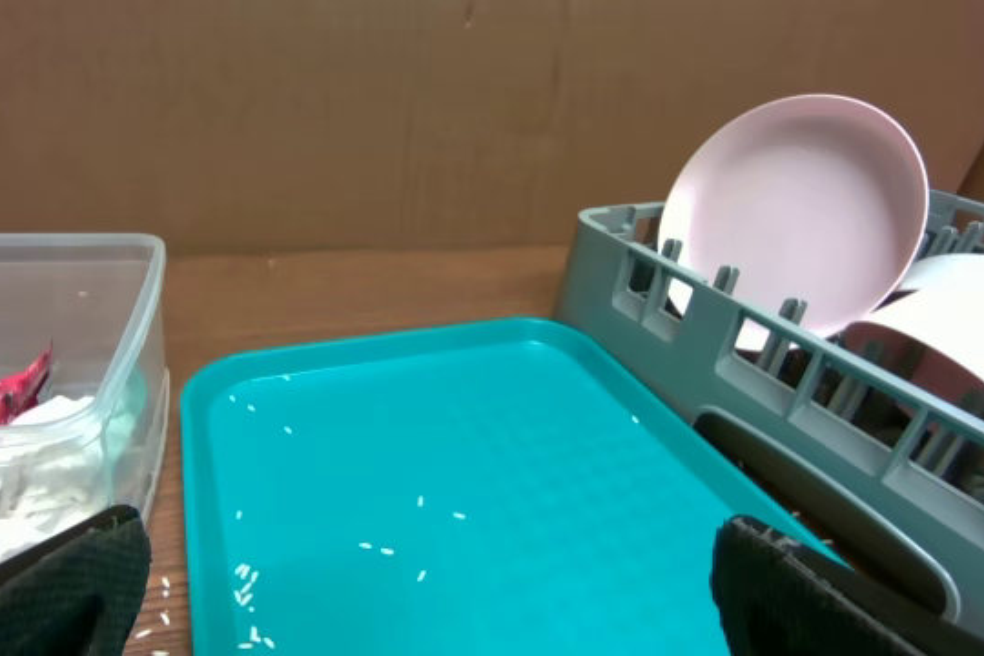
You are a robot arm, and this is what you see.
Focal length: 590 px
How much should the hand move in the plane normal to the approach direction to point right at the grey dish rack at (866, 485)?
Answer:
22.6 centimeters right; 13.5 centimeters down.
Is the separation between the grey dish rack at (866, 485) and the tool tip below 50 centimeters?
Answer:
Yes.
